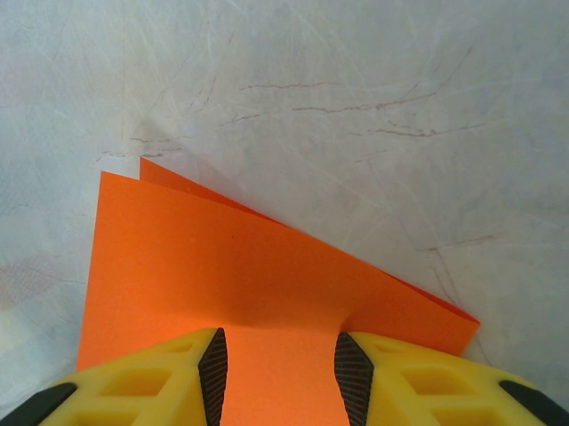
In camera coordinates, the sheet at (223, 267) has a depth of 10.1 cm.
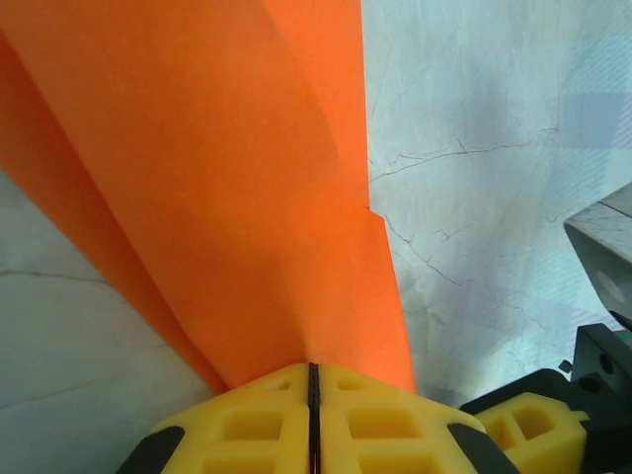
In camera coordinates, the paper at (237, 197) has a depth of 7.3 cm.
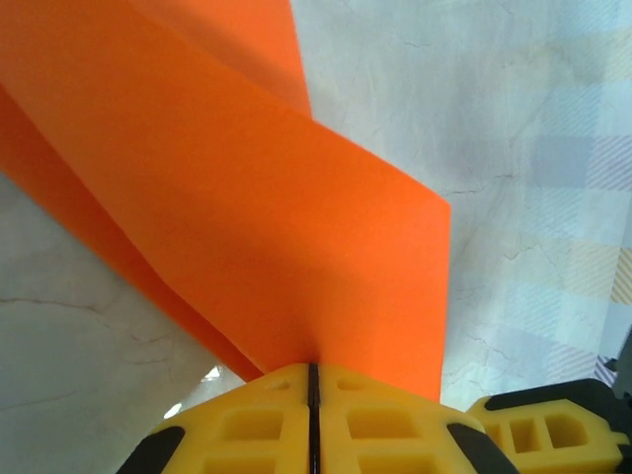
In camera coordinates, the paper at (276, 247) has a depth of 8.3 cm.
